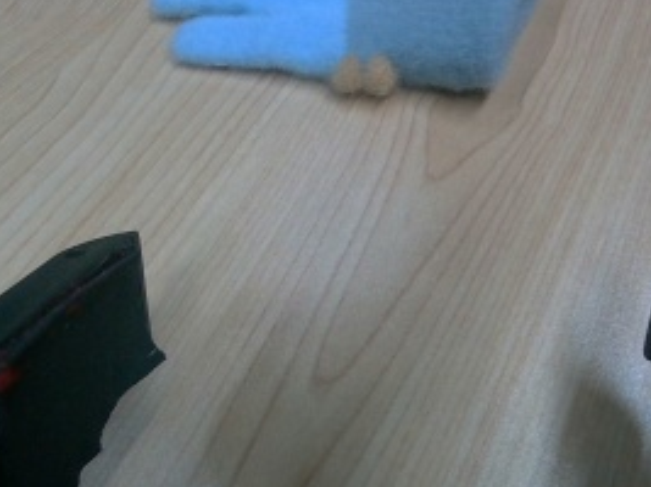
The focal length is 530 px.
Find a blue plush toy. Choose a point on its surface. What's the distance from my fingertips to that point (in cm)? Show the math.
Where the fingertips would meet: at (393, 274), depth ~ 11.4 cm
Blue plush toy: at (371, 18), depth ~ 15.3 cm
Ahead = object depth - fingertip depth = 15.3 - 11.4 = 3.9 cm
Right of the fingertips ~ -0.3 cm
Down from the fingertips ~ -7.2 cm
Distance = sqrt(ahead**2 + right**2 + down**2) = sqrt(3.9**2 + (-0.3)**2 + (-7.2)**2) = 8.2 cm
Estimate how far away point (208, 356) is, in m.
0.118
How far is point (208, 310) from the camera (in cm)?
12.5
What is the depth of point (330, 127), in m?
0.151
